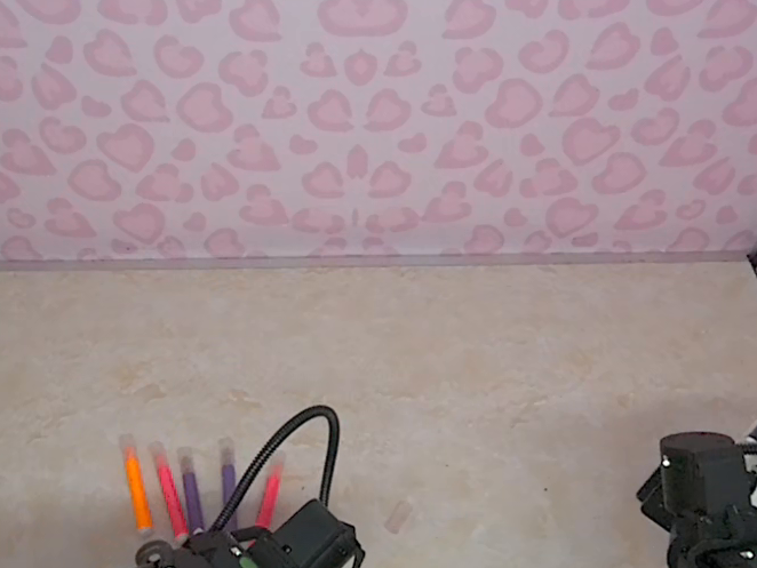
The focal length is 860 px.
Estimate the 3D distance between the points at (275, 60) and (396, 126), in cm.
18.0
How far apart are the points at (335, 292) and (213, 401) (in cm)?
24.9
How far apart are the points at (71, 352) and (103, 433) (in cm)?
14.7
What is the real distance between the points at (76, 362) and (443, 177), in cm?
55.0
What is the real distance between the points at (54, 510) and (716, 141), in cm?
95.2
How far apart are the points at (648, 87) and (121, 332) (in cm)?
75.0
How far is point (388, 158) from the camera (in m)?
1.14
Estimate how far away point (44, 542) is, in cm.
97.1
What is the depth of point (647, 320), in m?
1.18
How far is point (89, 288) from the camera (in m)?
1.22
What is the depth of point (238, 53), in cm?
102.5
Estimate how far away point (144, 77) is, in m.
1.04
